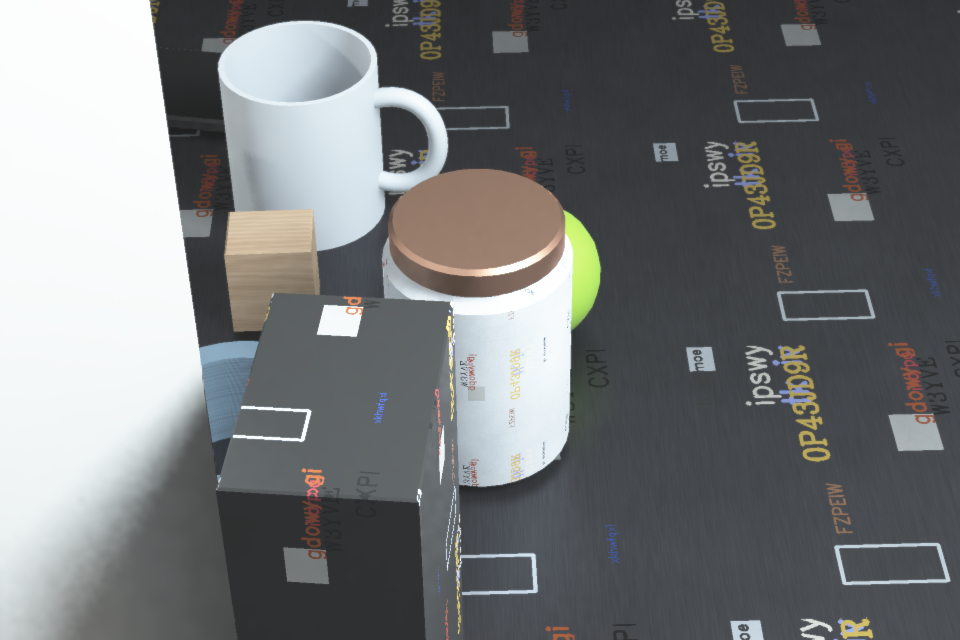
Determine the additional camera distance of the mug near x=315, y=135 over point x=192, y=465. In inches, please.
10 in
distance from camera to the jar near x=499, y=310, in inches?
31 in
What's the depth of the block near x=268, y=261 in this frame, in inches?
36 in
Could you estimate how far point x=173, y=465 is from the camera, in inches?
27 in
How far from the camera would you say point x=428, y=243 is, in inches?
31 in
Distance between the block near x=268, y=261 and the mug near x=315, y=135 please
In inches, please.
3 in
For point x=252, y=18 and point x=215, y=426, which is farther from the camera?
Point x=252, y=18
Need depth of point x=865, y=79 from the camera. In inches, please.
44 in
